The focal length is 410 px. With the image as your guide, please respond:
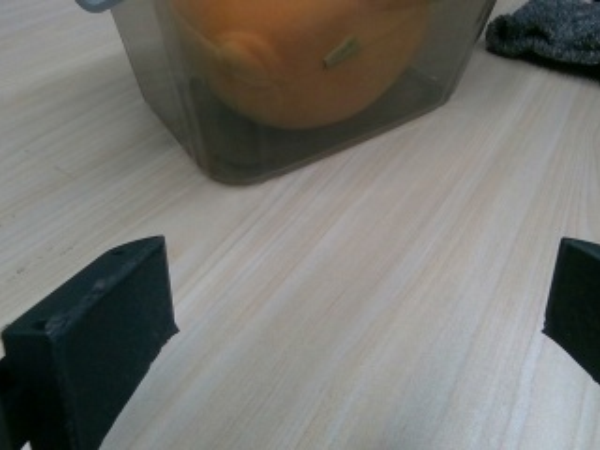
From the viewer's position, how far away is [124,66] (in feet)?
1.029

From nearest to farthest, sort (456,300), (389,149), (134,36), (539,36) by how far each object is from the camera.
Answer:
1. (456,300)
2. (134,36)
3. (389,149)
4. (539,36)

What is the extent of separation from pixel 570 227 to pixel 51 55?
379 mm

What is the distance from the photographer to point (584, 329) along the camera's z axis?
0.237 ft

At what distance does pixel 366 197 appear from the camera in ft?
0.744

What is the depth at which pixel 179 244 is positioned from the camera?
20.2 centimetres

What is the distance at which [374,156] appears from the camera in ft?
0.822

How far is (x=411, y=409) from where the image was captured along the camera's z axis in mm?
152

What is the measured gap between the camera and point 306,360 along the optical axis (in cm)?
16.4

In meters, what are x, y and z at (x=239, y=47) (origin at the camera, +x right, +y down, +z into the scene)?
(-0.025, -0.073, 0.169)

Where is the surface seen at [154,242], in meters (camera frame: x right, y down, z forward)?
(-0.030, 0.004, 0.086)

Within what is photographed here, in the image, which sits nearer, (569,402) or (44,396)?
(44,396)

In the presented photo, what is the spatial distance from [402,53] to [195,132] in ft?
0.392

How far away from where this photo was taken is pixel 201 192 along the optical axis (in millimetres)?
227

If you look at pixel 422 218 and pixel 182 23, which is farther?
pixel 422 218

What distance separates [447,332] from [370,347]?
35mm

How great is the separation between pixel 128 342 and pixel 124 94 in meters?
0.256
